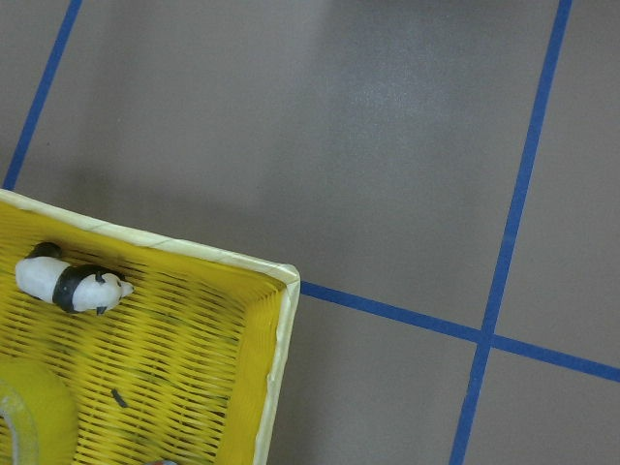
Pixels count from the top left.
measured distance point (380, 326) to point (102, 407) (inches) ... 9
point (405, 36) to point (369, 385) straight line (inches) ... 11
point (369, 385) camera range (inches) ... 13
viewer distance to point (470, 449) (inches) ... 13
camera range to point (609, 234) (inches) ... 14
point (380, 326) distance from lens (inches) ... 14
